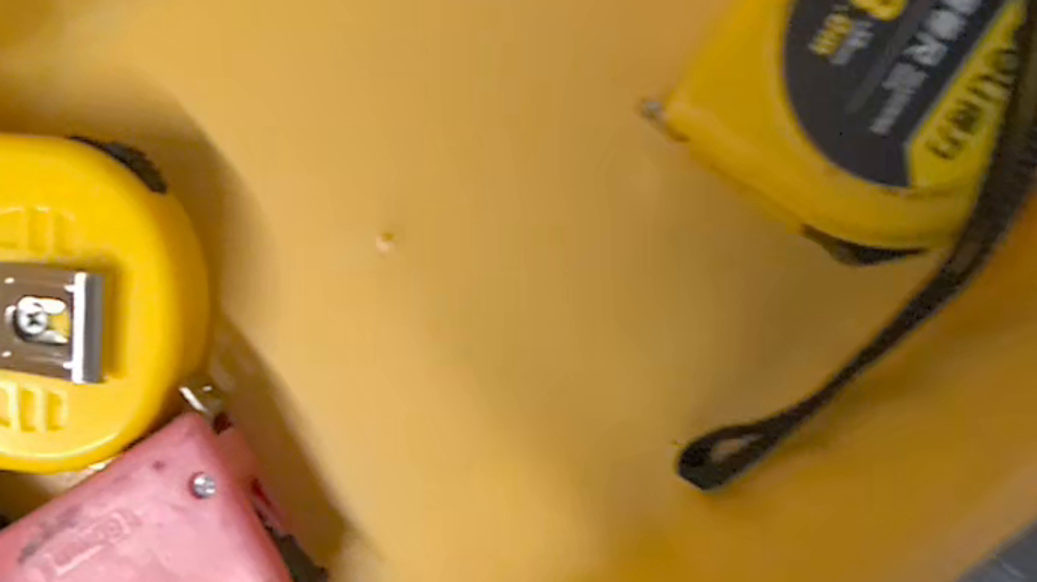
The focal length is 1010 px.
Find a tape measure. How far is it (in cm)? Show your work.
Pixel: (891, 80)
Opposite edges: (688, 71), (1009, 226)
Size in the image = √((1009 − 688)² + (226 − 71)²) = 356 px
Actual size ≈ 5.4 cm
Depth = focal length × actual size ÷ size in the image = 1010 × 5.4 ÷ 356 = 15.3 cm
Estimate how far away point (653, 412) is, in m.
0.195
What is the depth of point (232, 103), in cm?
20.0
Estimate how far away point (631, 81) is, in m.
0.191
